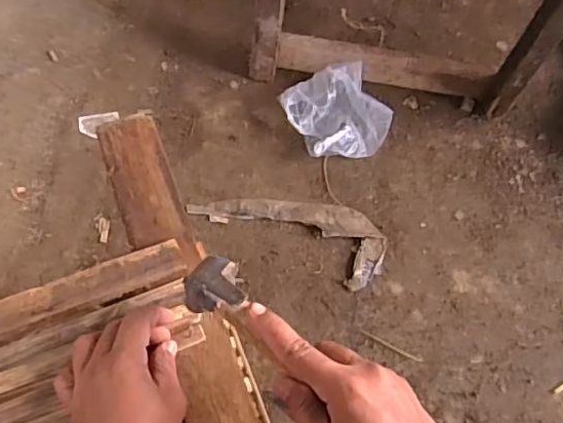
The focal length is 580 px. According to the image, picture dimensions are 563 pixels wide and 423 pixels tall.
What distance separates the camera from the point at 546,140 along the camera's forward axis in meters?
1.130

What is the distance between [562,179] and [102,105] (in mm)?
851

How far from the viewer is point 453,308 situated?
93.3 centimetres

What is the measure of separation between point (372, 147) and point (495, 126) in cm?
25.5

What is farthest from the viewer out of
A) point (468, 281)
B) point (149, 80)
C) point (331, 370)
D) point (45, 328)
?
point (149, 80)

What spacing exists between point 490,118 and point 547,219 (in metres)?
0.213

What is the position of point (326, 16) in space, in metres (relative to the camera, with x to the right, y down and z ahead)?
(0.094, -0.405, 1.220)

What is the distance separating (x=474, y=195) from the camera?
3.443 feet

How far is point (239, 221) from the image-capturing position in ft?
3.128

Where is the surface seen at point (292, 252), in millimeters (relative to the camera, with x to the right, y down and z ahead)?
(18, 66, 945)

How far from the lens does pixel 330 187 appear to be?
39.80 inches

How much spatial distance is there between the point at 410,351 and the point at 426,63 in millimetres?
530

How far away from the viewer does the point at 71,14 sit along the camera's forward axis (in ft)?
3.722

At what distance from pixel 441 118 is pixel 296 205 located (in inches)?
13.71

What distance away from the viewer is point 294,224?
966 mm

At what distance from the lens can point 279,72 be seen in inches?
43.85

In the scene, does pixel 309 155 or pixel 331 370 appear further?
pixel 309 155

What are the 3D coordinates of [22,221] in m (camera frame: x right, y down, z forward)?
(-0.415, 0.016, 0.913)

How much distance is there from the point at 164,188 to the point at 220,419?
0.214 meters

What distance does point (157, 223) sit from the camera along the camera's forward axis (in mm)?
529

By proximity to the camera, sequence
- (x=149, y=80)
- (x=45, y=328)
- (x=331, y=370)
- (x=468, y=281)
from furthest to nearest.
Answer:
(x=149, y=80) > (x=468, y=281) > (x=45, y=328) > (x=331, y=370)

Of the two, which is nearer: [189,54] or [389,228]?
[389,228]

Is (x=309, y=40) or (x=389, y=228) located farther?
(x=309, y=40)
